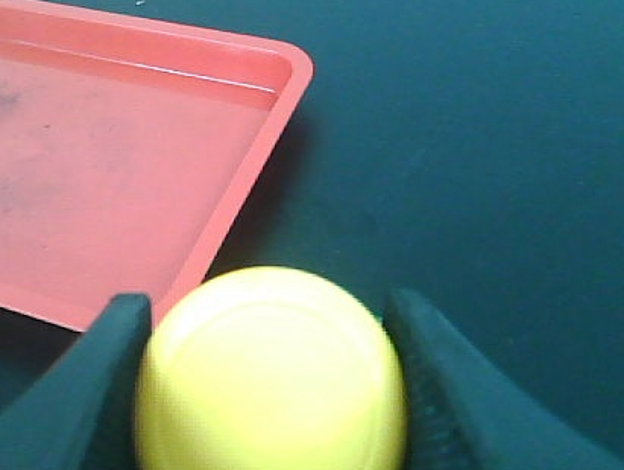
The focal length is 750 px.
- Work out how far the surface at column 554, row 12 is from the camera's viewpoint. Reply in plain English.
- The depth of the surface at column 554, row 12 is 60.2 centimetres.
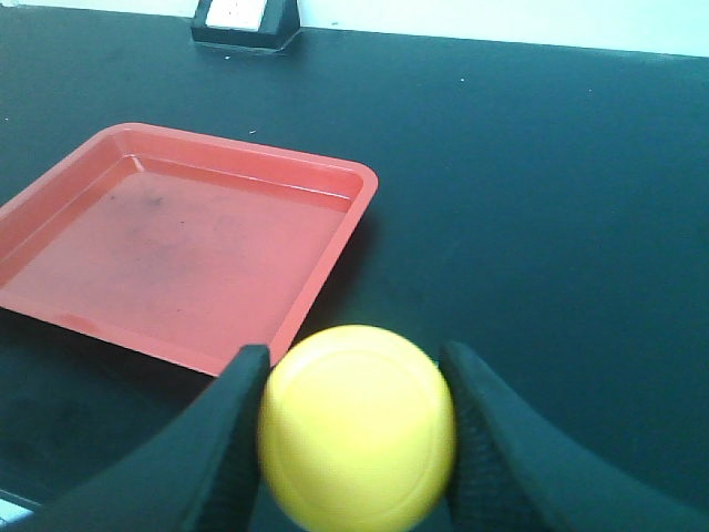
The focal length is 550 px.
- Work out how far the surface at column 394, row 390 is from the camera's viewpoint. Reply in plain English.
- The depth of the surface at column 394, row 390 is 10.0 centimetres.
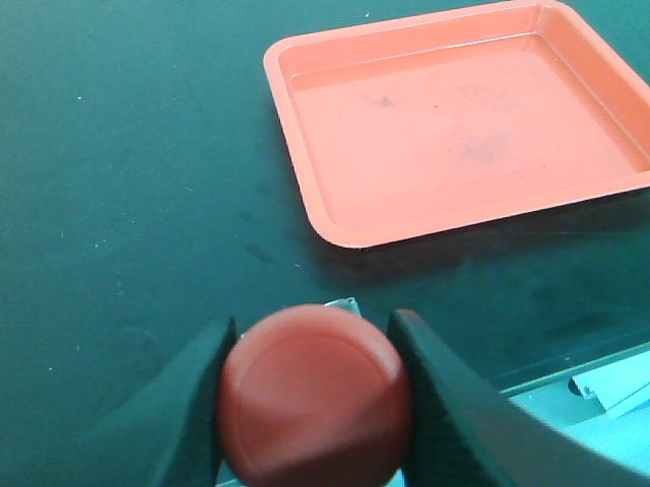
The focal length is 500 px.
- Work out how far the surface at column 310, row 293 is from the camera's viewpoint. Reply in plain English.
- The depth of the surface at column 310, row 293 is 37.9 centimetres.
